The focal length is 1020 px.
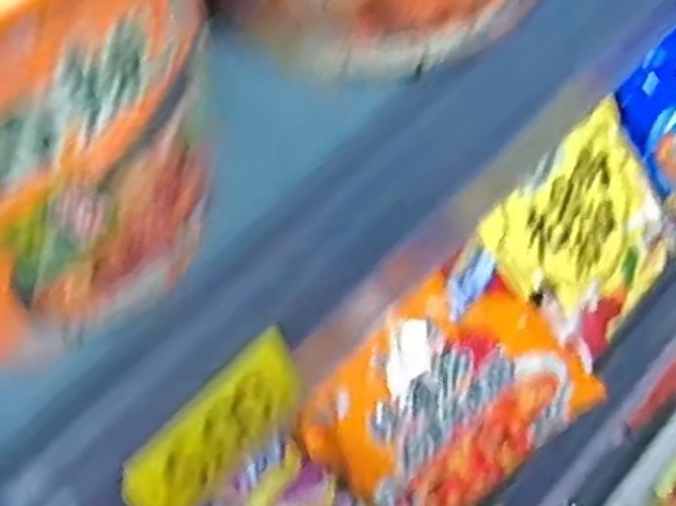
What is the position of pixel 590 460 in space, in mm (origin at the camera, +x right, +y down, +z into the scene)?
(218, 179, 875)

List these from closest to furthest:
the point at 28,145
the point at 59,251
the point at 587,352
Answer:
the point at 28,145, the point at 59,251, the point at 587,352

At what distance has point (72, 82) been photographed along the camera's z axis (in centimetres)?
18.1

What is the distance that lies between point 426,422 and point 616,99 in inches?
9.69

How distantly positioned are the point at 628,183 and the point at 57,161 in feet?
1.632

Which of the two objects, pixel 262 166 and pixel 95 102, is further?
pixel 262 166

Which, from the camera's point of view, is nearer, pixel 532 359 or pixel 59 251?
pixel 59 251

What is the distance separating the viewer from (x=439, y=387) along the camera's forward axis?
0.540 meters

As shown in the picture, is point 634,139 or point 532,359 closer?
point 532,359

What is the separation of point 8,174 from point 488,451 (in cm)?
41.3

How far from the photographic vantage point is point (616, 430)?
0.902 meters

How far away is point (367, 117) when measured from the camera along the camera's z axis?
0.292 m

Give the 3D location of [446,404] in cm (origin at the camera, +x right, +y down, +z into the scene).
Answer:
(5.8, 8.1, 54.2)

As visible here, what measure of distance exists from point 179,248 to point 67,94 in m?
0.071

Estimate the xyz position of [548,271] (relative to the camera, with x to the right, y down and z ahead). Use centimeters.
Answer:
(12.4, 1.1, 59.4)

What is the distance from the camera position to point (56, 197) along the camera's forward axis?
0.198 meters

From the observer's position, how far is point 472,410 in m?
0.547

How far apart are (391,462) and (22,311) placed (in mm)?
341

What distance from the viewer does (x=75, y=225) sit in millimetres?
208

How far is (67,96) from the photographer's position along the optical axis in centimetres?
18.3

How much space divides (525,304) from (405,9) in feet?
1.072

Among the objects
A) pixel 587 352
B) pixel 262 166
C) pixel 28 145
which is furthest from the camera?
pixel 587 352

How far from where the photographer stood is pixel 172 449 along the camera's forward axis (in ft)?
0.798
